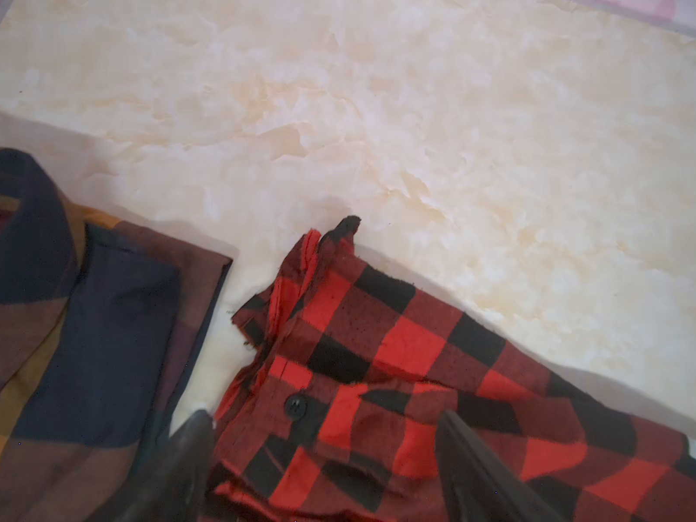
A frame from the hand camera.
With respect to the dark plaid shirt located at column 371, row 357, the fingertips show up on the left side of the frame.
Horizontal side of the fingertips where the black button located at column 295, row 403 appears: left
